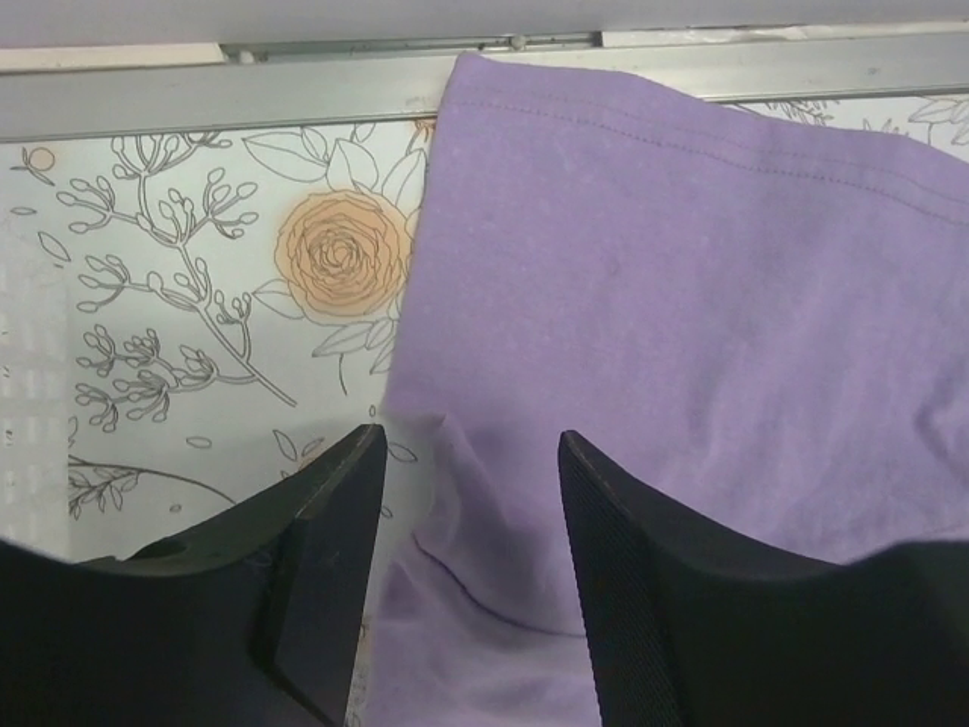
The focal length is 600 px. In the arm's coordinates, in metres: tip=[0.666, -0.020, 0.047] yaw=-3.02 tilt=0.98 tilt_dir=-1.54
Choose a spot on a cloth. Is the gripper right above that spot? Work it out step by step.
Cloth: pixel (721, 291)
Where the gripper would land: (457, 438)
Gap right in the picture ≈ 0.084 m
Gap up in the picture ≈ 0.046 m
Picture right, in the arm's axes = (cos(yaw), sin(yaw)) = (cos(-3.02), sin(-3.02)) = (-0.993, -0.121)
Picture up, in the arm's axes = (-sin(yaw), cos(yaw)) = (0.121, -0.993)
Move = gap right × picture right + gap up × picture up = 0.084 × (-0.993, -0.121) + 0.046 × (0.121, -0.993) = (-0.078, -0.056) m
New position = tip + move = (0.666, -0.020) + (-0.078, -0.056) = (0.588, -0.076) m
Length of the move = √((-0.078)² + (-0.056)²) = 0.096 m
Lined up (within 0.02 m)? 0.096 ≥ 0.02, so no
